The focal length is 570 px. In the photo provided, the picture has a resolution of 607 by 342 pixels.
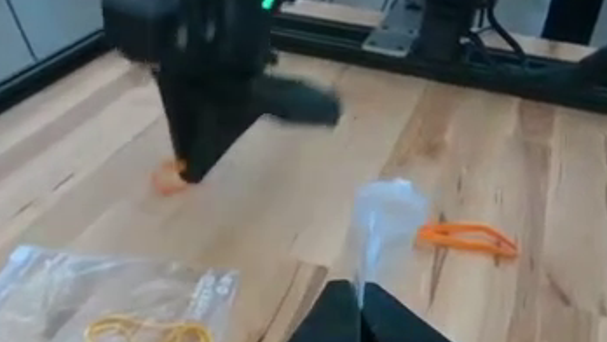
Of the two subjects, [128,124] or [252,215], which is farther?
[128,124]

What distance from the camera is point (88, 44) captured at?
25.45 inches

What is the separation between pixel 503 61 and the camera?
63.1 cm

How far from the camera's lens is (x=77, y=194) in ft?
1.449

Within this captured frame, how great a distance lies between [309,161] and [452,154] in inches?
5.09

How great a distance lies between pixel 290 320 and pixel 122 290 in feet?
0.362

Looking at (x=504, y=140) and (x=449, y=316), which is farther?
(x=504, y=140)

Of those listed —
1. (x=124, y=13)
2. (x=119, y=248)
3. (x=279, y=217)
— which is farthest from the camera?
(x=279, y=217)

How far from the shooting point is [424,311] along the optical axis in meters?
0.353

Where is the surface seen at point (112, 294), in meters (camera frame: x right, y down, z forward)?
(-0.122, 0.079, 0.356)

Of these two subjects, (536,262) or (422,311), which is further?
(536,262)

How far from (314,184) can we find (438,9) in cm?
26.0

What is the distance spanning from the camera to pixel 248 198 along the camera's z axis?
444 millimetres

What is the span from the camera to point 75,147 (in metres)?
0.497

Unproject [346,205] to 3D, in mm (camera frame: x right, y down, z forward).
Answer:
(33, 27, 442)

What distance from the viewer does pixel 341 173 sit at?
1.561 feet

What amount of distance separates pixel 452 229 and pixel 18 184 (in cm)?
34.2

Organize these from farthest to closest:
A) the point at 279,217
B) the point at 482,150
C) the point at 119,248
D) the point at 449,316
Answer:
the point at 482,150
the point at 279,217
the point at 119,248
the point at 449,316

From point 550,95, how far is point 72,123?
477 millimetres

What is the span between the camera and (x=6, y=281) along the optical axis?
0.360m

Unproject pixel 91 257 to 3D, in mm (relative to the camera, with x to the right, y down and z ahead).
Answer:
(-145, 59, 383)

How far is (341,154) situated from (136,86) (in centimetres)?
23.9

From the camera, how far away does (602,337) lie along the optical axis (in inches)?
13.36
